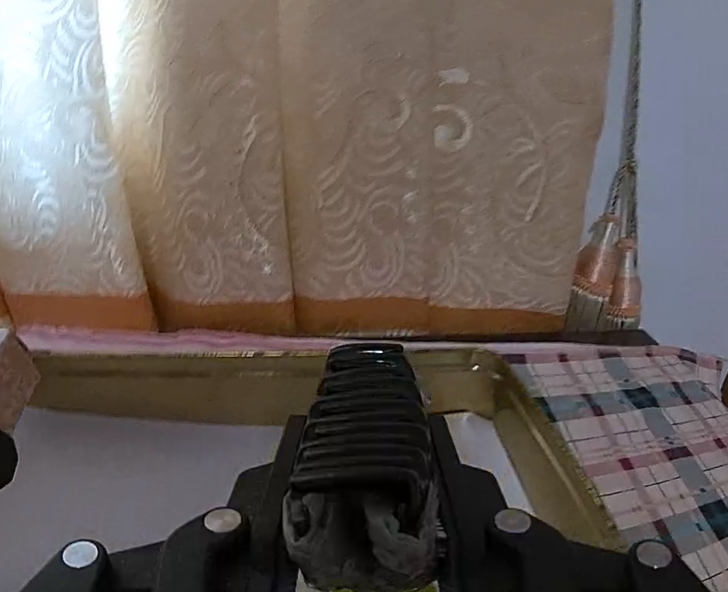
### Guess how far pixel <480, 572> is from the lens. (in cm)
6.6 cm.

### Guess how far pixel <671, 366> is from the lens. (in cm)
30.9 cm.

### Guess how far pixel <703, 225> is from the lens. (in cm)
38.6 cm.

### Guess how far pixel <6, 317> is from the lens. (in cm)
31.7 cm.

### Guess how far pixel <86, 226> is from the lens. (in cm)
28.1 cm.

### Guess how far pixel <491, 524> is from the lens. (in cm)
7.3 cm.

